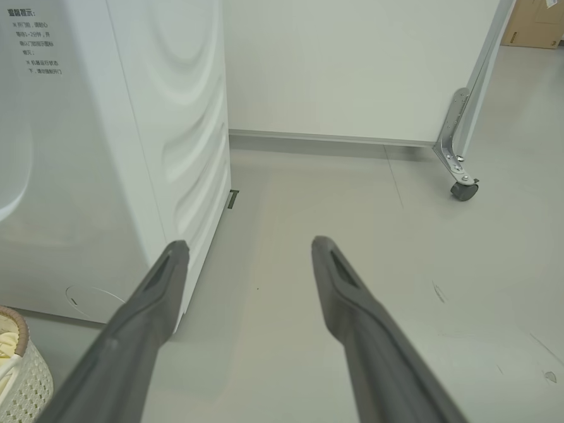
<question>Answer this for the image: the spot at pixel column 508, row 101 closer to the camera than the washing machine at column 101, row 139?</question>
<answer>Nope</answer>
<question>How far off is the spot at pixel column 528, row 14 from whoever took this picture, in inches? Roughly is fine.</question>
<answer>89 in</answer>
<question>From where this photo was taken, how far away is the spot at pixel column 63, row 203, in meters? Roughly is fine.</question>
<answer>0.32 m</answer>
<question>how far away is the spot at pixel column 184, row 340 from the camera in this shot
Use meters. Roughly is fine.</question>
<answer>0.51 m</answer>
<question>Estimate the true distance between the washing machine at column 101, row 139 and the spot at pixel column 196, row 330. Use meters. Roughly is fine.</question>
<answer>0.38 m</answer>
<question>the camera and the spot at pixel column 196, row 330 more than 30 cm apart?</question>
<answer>Yep</answer>
